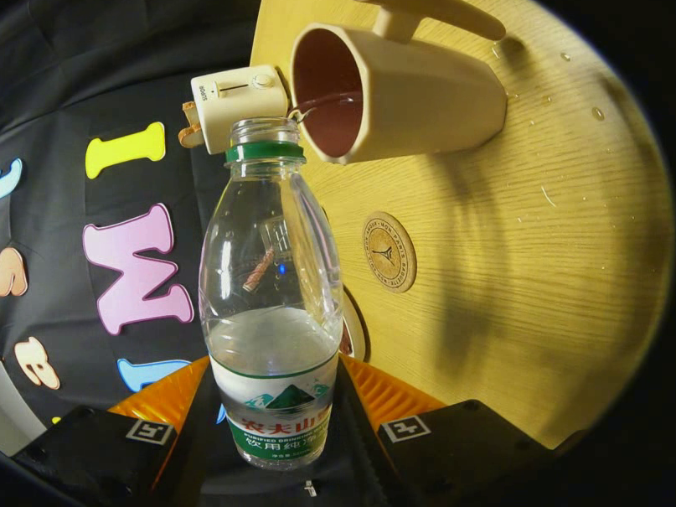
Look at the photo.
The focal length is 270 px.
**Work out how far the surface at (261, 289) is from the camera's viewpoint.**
approximately 0.092 m

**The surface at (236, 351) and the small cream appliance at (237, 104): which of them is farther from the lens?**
the small cream appliance at (237, 104)

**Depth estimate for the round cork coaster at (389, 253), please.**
approximately 0.330 m

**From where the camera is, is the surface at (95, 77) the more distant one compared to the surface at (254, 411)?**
yes

